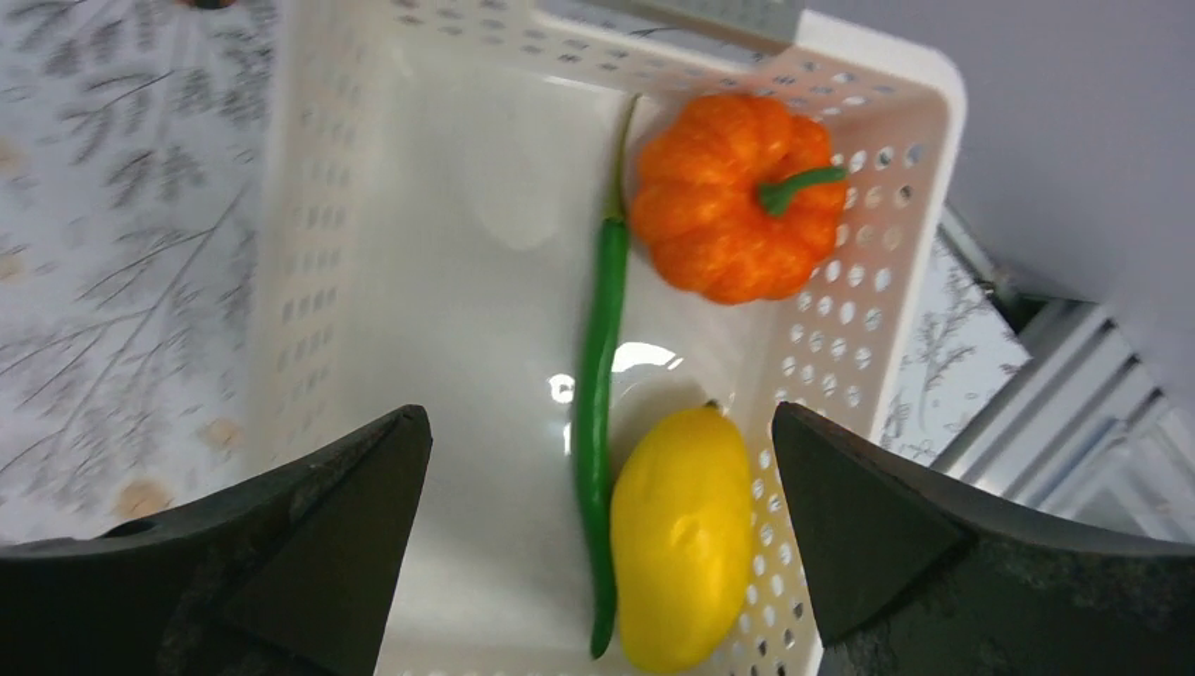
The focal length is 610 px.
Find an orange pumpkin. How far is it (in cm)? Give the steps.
Location: (736, 210)
Edge pixels: (723, 303), (754, 97)
Size in pixels = √((754 - 723)² + (303 - 97)²) = 208 px
Physical size ≈ 7.6 cm
Depth = focal length · physical size / size in pixels = 610 · 7.6 / 208 = 22.3 cm
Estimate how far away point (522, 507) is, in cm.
28.4
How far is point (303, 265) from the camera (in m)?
0.19
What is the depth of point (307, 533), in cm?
9.1
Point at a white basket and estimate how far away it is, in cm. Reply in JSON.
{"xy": [441, 134], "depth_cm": 24.7}
